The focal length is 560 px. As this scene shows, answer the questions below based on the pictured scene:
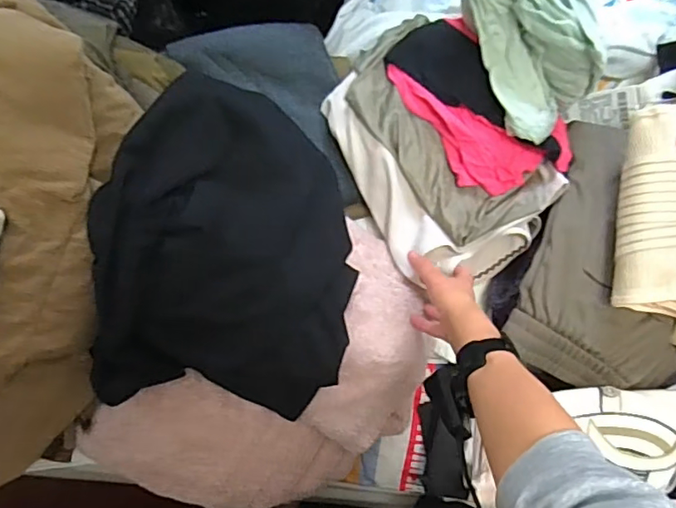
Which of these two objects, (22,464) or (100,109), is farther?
(22,464)

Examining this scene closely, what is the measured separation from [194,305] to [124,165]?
157 millimetres

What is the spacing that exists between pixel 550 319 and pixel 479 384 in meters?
0.224

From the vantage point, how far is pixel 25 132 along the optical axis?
558 mm

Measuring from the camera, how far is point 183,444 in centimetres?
73.6

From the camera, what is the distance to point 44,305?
60.4 centimetres

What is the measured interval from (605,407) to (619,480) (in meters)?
0.434

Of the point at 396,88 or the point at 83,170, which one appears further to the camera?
the point at 396,88

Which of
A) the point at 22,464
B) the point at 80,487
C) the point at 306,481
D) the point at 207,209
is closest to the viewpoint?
the point at 207,209

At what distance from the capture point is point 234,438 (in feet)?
2.435

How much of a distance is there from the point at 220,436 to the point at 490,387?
0.412 metres

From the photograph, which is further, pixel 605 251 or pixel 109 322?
pixel 605 251

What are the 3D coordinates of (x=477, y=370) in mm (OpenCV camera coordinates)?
(129, 108, 499)

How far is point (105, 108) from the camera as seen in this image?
616 mm

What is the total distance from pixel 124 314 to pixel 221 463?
27.1cm

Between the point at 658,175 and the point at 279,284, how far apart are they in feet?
1.473

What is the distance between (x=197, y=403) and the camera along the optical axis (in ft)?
2.381

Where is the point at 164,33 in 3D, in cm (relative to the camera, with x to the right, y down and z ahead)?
(-24.1, -30.8, 84.7)

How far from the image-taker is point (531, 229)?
0.752 meters

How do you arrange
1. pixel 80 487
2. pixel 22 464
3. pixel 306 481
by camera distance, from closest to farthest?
1. pixel 22 464
2. pixel 306 481
3. pixel 80 487

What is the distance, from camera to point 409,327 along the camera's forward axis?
2.338 feet

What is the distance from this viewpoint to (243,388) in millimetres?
683

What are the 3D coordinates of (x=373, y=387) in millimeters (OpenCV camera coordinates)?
(46, 169, 698)
